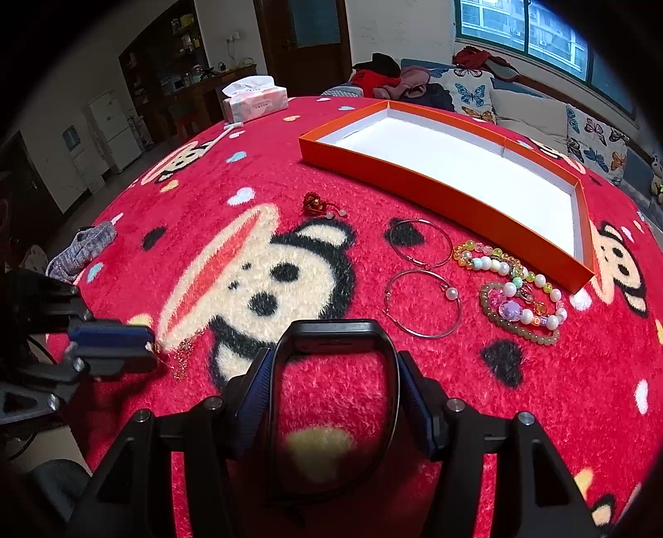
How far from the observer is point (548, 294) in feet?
0.462

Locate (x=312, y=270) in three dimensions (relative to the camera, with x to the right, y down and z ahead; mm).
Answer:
(-13, -10, 168)

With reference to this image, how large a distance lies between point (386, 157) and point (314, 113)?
246 mm

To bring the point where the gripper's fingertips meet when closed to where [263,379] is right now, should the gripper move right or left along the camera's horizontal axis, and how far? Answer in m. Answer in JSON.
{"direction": "left", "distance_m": 0.031}

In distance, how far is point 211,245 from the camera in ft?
0.643

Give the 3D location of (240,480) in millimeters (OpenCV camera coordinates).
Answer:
(-46, 98, 94)

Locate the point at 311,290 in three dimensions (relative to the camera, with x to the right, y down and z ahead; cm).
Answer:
(-1.3, 0.3, 15.8)

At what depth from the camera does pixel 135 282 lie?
0.603ft

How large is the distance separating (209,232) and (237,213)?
0.031 m

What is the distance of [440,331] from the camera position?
13.5 cm

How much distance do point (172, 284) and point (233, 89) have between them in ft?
1.563

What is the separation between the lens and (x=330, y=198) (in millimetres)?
214

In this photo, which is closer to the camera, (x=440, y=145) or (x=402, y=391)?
(x=402, y=391)

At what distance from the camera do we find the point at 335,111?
386 millimetres

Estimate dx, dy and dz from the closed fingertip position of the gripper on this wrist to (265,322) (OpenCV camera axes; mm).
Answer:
(-41, -15, 19)

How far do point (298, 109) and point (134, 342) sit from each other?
1.662 feet

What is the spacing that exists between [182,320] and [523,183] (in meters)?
0.362

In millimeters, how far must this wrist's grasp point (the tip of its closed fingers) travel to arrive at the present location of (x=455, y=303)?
82

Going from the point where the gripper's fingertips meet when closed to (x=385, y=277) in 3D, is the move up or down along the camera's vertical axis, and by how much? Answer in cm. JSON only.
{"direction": "up", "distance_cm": 4.2}

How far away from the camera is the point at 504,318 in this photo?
134 millimetres

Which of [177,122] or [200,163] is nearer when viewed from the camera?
[200,163]

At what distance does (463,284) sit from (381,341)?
0.265 ft

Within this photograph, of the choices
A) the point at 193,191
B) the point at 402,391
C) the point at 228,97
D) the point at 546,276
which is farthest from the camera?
the point at 228,97

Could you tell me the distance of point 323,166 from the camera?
0.246 meters

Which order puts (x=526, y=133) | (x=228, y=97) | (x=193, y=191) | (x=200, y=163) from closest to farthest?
(x=193, y=191) < (x=200, y=163) < (x=228, y=97) < (x=526, y=133)

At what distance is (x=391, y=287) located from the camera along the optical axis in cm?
15.4

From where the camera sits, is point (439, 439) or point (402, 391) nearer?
point (439, 439)
